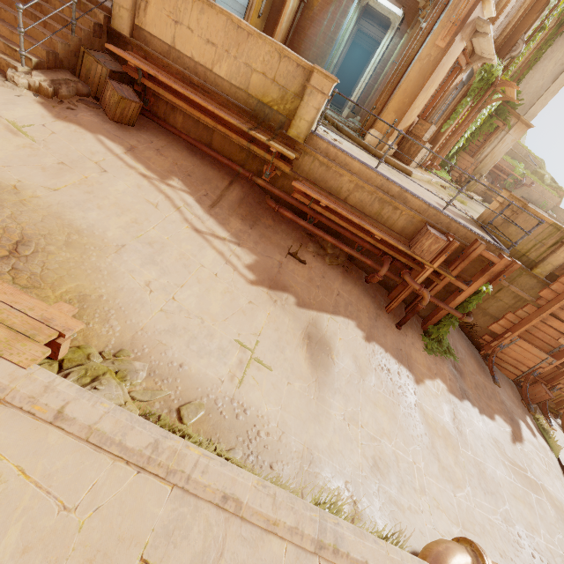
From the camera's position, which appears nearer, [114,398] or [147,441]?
[147,441]

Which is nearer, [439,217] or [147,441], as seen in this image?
[147,441]

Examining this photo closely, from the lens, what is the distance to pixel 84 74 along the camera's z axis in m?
6.43

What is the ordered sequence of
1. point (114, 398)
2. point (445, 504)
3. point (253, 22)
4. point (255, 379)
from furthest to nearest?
point (253, 22), point (445, 504), point (255, 379), point (114, 398)

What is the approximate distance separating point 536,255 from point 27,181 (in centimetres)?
1294

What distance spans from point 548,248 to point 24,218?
1288cm

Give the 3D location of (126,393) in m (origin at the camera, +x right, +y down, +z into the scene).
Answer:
(-1.74, 1.25, 3.15)

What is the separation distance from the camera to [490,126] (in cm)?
1669

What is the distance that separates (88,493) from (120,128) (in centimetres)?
712

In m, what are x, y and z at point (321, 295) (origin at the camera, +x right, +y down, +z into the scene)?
(0.99, 0.34, 7.12)

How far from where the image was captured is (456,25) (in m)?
8.05

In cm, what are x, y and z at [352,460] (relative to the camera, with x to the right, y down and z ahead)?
(117, 299, 472)

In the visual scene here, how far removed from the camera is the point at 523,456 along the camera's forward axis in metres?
7.77

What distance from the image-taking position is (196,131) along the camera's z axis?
292 inches

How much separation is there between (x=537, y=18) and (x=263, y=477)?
1786 cm

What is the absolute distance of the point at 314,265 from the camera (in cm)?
755

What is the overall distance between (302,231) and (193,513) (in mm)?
6609

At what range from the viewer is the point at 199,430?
3.54 metres

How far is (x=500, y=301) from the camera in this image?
9914 millimetres

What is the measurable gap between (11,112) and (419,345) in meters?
10.6

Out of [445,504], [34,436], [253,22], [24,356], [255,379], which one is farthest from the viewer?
[253,22]

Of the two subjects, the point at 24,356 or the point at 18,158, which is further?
the point at 18,158

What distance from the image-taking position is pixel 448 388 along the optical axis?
309 inches
